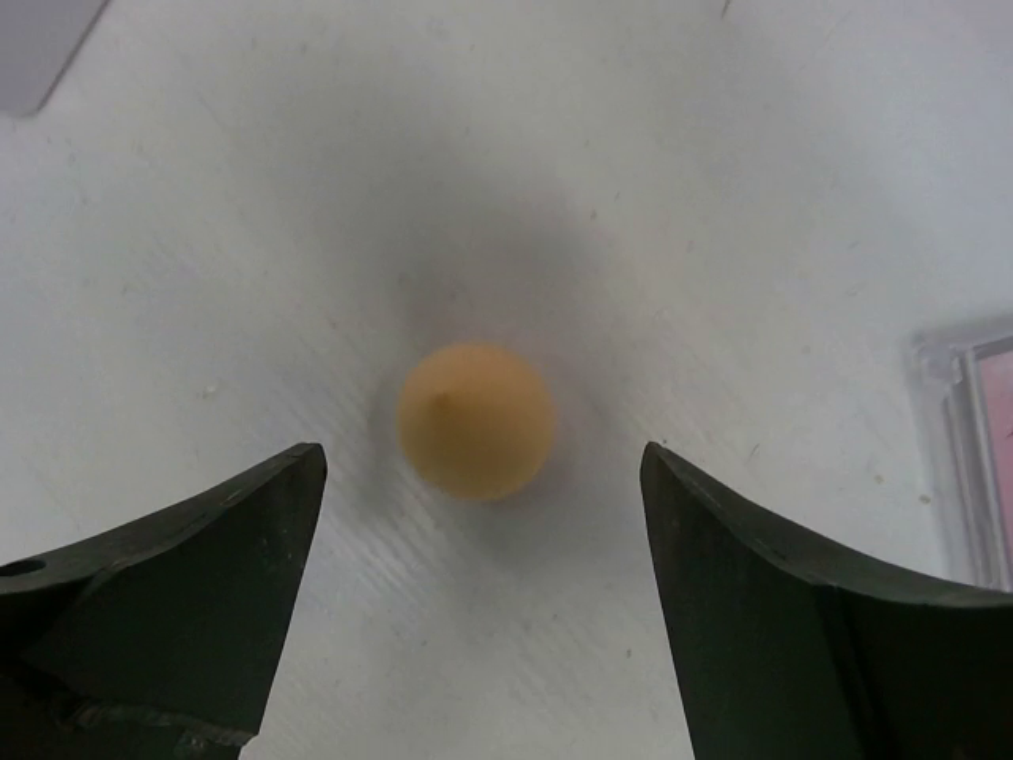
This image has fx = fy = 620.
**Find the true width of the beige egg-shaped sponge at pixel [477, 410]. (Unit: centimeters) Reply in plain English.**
Something like 4.4 centimeters.

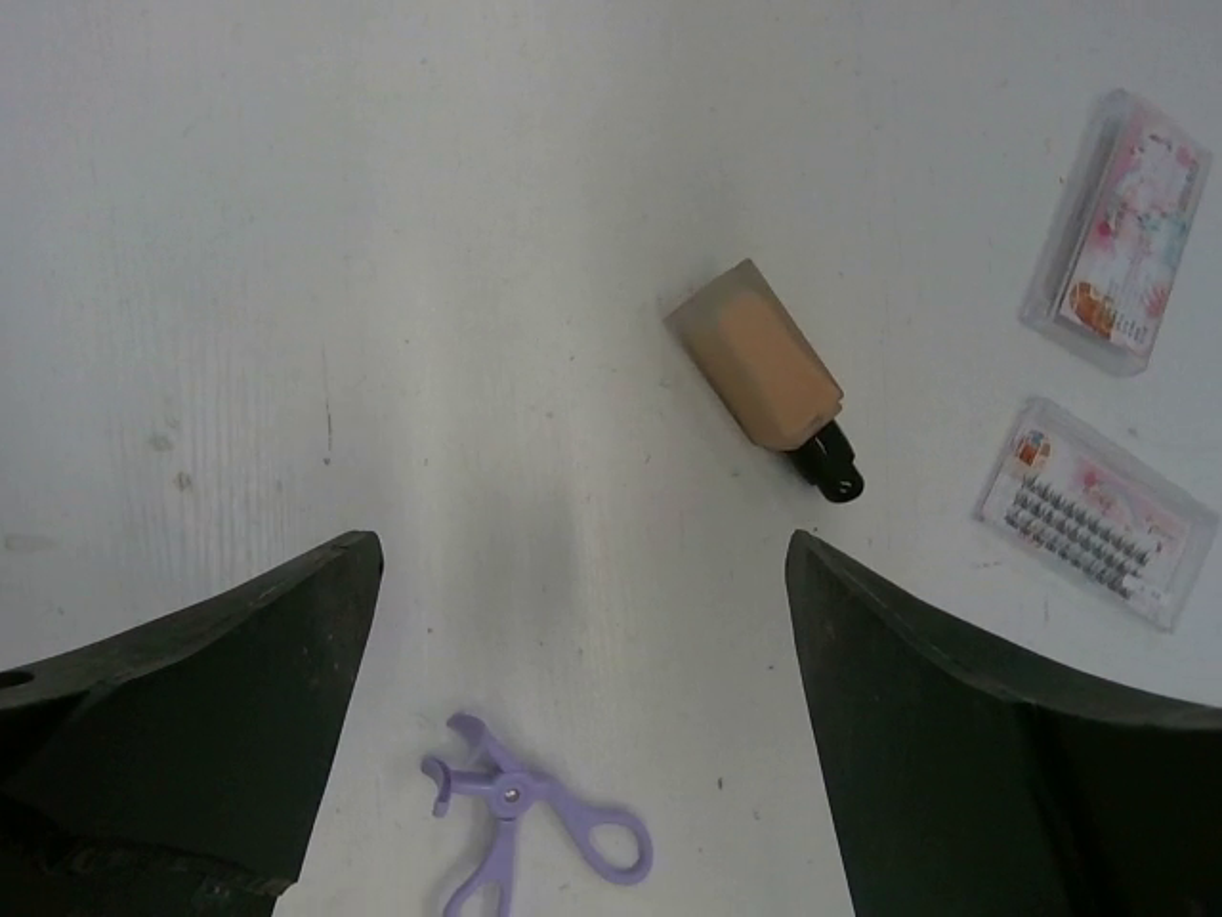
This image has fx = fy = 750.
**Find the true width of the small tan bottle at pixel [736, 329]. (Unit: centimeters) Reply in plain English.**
Something like 3.8 centimeters.

